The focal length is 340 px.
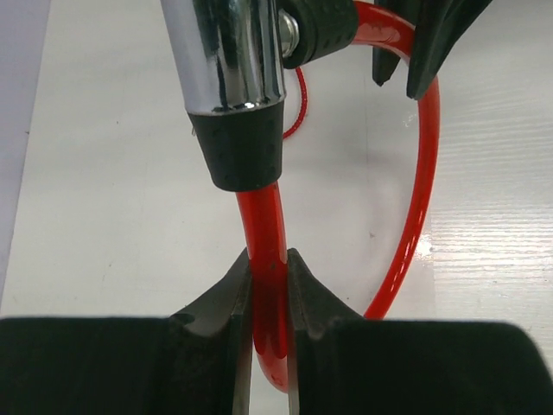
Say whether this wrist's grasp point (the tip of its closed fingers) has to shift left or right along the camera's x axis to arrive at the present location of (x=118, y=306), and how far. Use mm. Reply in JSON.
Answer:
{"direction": "left", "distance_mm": 168}

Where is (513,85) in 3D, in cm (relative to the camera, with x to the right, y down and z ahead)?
(18.5, -10.0, 26.1)

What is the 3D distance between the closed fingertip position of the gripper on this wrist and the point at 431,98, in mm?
137

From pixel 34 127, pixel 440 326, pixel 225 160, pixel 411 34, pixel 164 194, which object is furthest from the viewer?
pixel 34 127

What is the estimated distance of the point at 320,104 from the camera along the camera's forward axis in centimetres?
31.7

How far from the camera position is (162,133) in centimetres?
38.0

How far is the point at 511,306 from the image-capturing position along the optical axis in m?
0.24

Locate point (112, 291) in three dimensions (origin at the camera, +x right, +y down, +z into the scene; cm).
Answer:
(-18.1, 8.6, 36.4)

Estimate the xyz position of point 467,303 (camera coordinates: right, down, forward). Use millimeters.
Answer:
(140, 67, 246)

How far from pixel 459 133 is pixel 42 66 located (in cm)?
55.6

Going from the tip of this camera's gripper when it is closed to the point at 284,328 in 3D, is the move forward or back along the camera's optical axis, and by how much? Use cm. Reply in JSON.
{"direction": "back", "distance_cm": 3.3}

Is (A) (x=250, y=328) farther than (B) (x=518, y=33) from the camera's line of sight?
No

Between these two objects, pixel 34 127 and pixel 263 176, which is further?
pixel 34 127

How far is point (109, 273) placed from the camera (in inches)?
14.58

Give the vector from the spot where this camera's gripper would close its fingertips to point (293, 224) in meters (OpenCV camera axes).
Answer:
(0.017, -0.008, 0.155)

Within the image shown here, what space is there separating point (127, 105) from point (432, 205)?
14.22 inches

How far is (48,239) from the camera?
41.5 centimetres

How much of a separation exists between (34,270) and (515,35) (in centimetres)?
55.8

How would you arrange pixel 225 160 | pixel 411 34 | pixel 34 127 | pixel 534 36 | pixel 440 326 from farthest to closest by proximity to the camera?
pixel 34 127
pixel 534 36
pixel 411 34
pixel 225 160
pixel 440 326

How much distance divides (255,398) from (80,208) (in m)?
0.30

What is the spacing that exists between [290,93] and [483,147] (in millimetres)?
176

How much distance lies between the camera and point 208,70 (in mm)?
76

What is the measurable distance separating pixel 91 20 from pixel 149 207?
1.005 feet

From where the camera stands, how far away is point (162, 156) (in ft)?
1.22

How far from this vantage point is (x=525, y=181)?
24.6cm

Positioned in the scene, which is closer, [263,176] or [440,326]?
[440,326]

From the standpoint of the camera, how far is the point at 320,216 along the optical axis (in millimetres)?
297
